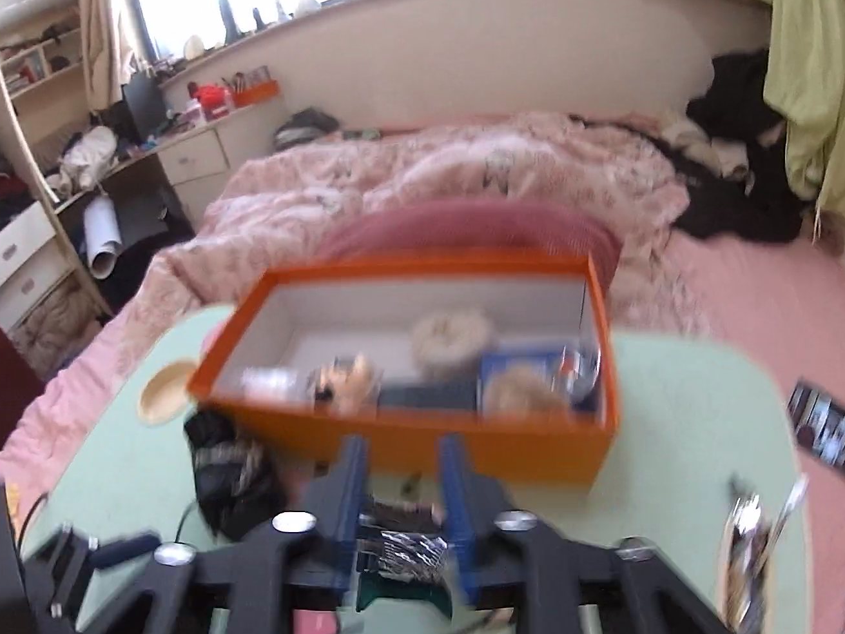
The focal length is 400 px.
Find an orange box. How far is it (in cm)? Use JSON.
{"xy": [427, 446], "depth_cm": 18.8}
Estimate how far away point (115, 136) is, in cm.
137.9
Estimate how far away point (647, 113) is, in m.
0.94
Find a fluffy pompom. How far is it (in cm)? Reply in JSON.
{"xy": [451, 336], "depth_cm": 26.2}
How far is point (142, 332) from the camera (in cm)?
55.9
